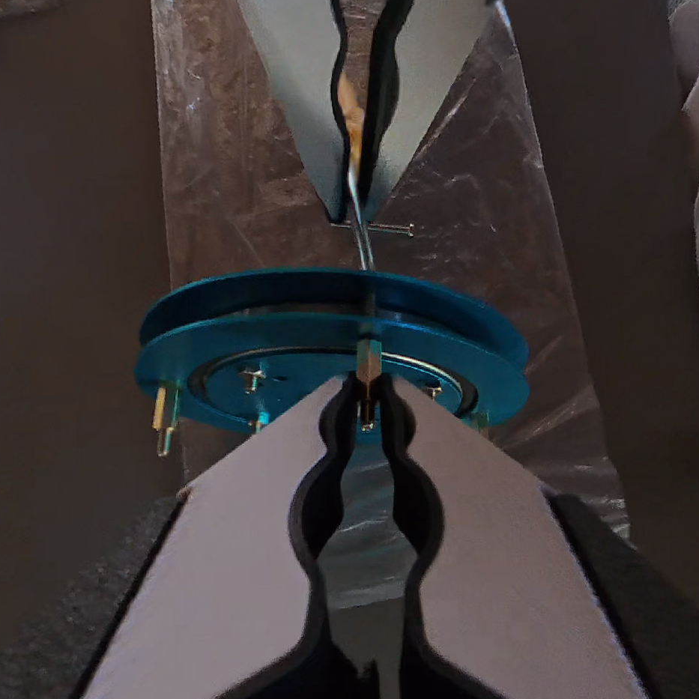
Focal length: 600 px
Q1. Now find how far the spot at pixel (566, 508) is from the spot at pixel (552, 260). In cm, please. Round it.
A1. Roughly 21 cm.

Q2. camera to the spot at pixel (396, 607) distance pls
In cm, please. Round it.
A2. Roughly 22 cm.

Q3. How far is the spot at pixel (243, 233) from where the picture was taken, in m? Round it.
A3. Roughly 0.28 m.

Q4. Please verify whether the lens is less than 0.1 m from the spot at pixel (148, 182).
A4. No.

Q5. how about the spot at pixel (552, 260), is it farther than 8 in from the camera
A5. Yes.

